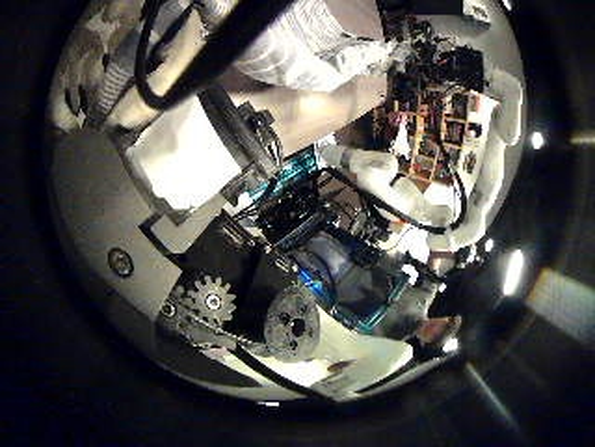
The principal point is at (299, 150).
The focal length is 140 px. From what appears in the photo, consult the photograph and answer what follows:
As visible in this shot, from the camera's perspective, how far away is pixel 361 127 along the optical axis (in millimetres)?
2184

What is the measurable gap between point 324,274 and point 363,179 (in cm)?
56.8

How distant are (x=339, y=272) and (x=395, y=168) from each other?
60.5cm

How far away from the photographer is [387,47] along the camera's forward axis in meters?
0.247

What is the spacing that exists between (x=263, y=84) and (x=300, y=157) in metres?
0.330

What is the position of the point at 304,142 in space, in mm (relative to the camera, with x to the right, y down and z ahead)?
(13, -26, 448)

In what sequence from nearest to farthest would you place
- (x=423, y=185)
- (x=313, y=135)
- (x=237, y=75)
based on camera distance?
(x=237, y=75) → (x=313, y=135) → (x=423, y=185)

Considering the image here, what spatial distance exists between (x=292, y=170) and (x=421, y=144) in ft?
7.780

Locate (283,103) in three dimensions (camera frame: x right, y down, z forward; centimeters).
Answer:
(-4.5, -13.0, 37.3)

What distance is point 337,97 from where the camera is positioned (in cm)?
50.0

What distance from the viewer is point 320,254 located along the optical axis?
2.197 ft

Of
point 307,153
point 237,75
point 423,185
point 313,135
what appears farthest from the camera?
point 423,185

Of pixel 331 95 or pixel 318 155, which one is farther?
pixel 318 155

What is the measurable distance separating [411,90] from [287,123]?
0.341 metres

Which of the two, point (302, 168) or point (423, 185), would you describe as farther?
point (423, 185)

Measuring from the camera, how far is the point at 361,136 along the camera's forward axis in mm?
2234

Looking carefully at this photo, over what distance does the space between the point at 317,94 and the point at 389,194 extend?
404mm

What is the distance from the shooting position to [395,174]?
1.301ft

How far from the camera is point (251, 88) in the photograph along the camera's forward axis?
1.023 feet

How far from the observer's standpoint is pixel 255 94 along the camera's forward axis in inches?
12.64

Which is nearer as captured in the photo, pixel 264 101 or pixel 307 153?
pixel 264 101

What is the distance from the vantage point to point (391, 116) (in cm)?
158.9

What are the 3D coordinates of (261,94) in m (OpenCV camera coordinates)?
(-0.096, -0.141, 0.329)
